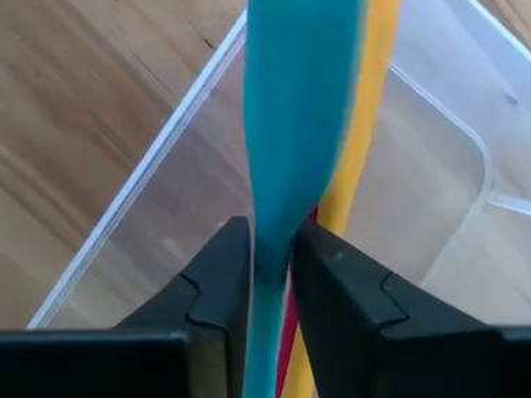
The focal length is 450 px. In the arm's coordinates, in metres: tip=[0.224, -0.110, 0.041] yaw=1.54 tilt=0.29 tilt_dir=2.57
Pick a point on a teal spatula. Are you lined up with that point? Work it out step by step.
Teal spatula: pixel (296, 88)
Where the gripper would land: (236, 187)
Offset right in the picture ~ -0.002 m
Offset up in the picture ~ 0.033 m
Picture right, in the arm's axes = (cos(yaw), sin(yaw)) = (cos(1.54), sin(1.54)) = (0.031, 1.000)
Picture up, in the arm's axes = (-sin(yaw), cos(yaw)) = (-1.000, 0.031)
Move = offset right * picture right + offset up * picture up = -0.002 * (0.031, 1.000) + 0.033 * (-1.000, 0.031) = (-0.033, -0.001) m
Target = tip + move = (0.224, -0.110) + (-0.033, -0.001) = (0.191, -0.111) m
Distance to move = sqrt((-0.033)**2 + (-0.001)**2) = 0.033 m
Lined up (within 0.02 m)? 0.033 >= 0.02, so no
